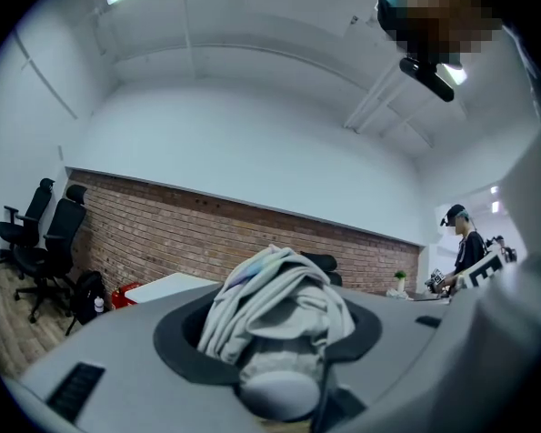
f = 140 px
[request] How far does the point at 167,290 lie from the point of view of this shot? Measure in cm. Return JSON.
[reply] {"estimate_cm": 59.8}
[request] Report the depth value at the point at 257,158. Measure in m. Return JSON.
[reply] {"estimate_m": 1.160}
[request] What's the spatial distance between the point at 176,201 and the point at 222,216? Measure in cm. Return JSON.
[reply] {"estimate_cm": 44.5}
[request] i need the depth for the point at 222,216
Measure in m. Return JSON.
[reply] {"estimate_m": 1.133}
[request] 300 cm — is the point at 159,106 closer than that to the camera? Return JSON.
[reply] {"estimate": true}
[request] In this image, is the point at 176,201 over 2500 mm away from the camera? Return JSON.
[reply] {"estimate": false}
